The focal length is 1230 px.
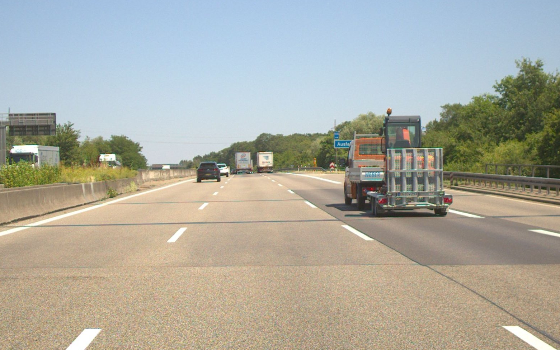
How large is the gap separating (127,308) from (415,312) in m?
2.97

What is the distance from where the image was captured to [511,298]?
13732mm

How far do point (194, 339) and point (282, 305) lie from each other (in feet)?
8.40

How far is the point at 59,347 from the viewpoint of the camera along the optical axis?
1023 centimetres

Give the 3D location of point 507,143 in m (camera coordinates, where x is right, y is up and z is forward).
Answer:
(13.83, 1.89, 74.85)

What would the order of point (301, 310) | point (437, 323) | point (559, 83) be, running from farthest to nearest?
point (559, 83) > point (301, 310) > point (437, 323)

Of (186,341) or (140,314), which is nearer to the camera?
(186,341)

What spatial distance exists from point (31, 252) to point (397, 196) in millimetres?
13775

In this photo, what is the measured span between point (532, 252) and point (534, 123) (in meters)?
58.8

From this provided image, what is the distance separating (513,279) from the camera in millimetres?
15841

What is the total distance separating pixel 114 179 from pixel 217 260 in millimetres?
37483

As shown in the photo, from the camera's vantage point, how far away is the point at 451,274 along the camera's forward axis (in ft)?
54.4

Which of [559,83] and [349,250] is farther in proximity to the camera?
[559,83]

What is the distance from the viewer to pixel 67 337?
1076 centimetres

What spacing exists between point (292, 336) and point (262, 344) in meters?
0.62

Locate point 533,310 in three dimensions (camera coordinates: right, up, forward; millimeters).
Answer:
(2607, -1385, 12696)

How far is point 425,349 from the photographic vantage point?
10.1 m

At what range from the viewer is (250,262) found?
18738 millimetres

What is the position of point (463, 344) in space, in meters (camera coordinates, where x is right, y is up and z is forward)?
(1.55, -1.42, 10.38)

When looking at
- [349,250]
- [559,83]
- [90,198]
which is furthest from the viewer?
[559,83]

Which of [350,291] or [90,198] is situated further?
[90,198]

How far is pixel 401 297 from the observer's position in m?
13.8

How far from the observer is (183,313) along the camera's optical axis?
12.4m
